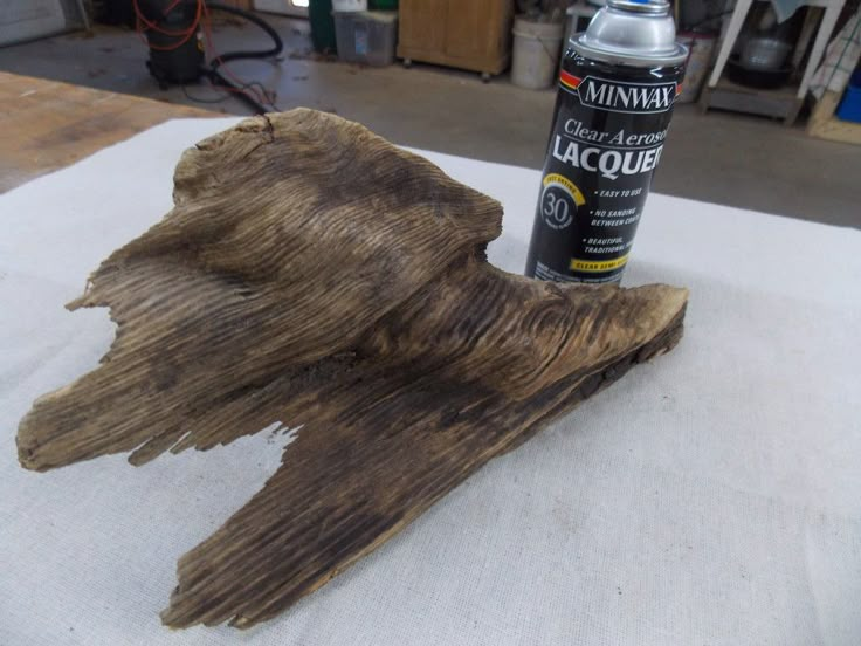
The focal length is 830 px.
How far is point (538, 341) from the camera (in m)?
0.466
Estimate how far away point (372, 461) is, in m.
0.427
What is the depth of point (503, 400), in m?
0.469
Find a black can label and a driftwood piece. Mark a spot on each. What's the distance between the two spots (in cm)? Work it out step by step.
Black can label: pixel (599, 169), depth ≈ 49.3 cm
Driftwood piece: pixel (331, 349), depth ≈ 44.7 cm
Gap in the image plane ≈ 18.6 cm
Depth gap = 49.3 − 44.7 = 4.6 cm
Total distance = √(gap in the image plane² + depth gap²) = √(18.6² + 4.6²) = 19.2 cm
